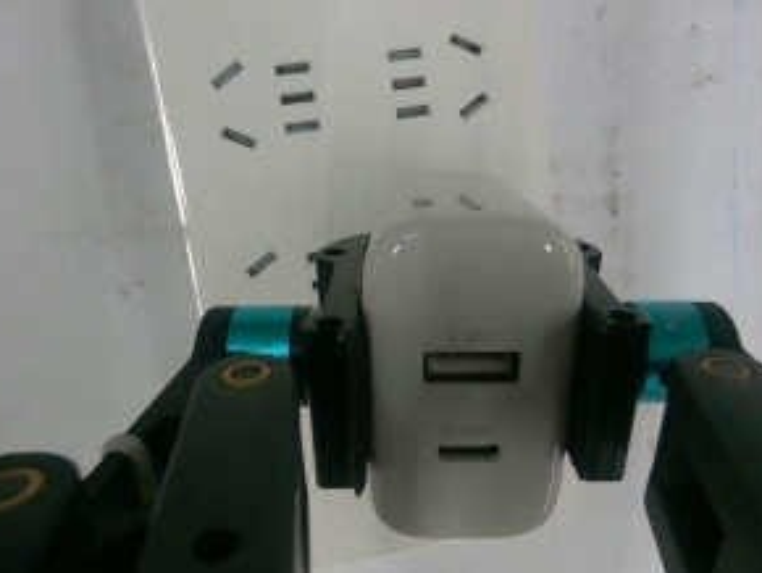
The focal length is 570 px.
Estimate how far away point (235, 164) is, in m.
0.128
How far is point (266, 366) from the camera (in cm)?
7.9
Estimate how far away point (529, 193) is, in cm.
13.5
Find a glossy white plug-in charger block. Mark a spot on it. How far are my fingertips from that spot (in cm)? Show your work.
Where the fingertips would meet: at (451, 348), depth ≈ 11.2 cm
Glossy white plug-in charger block: at (474, 269), depth ≈ 8.5 cm
Forward = object depth - fingertip depth = 8.5 - 11.2 = -2.7 cm
Right of the fingertips ≈ 0.1 cm
Down from the fingertips ≈ -1.3 cm
Distance = sqrt(forward^2 + right^2 + down^2) = sqrt((-2.7)^2 + 0.1^2 + (-1.3)^2) = 3.0 cm
